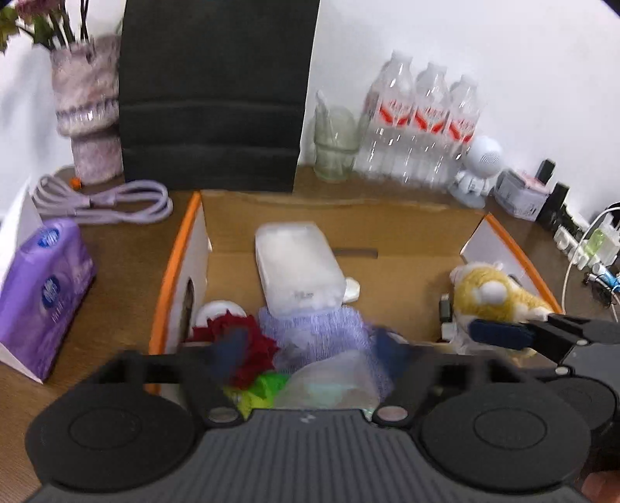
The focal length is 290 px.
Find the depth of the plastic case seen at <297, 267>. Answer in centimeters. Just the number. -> 23.1
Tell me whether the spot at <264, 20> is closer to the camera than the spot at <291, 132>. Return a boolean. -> True
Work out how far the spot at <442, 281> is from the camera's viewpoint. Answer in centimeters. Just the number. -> 30.1
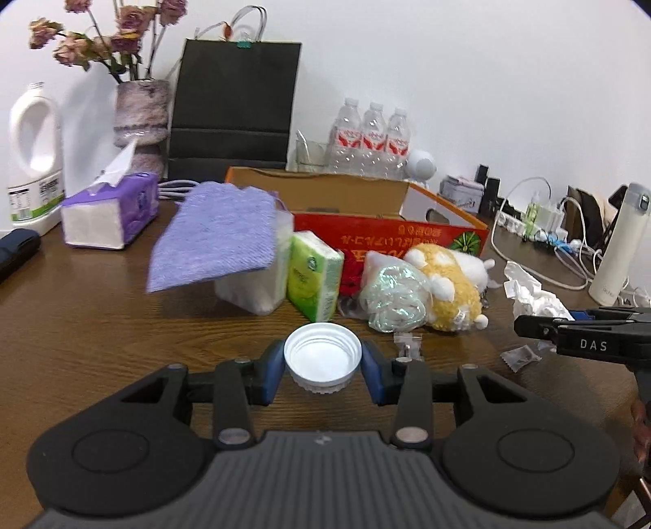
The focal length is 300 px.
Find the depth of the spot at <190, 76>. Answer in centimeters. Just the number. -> 46.3
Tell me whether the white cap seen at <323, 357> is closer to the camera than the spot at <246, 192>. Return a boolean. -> True
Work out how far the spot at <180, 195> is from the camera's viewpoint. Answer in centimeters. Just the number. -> 49.0
